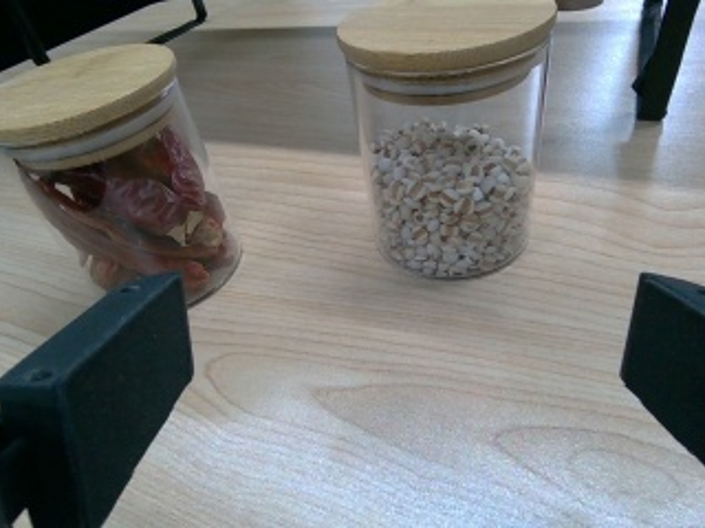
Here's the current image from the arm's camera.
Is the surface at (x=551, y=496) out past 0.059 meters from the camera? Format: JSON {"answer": true}
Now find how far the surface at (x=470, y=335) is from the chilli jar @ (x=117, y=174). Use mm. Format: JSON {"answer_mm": 135}
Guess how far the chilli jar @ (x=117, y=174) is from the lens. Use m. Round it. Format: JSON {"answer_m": 0.16}
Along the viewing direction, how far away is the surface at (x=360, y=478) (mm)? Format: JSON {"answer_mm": 139}
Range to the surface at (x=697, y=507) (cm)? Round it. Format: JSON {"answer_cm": 12}
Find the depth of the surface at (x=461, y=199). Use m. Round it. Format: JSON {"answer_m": 0.17}
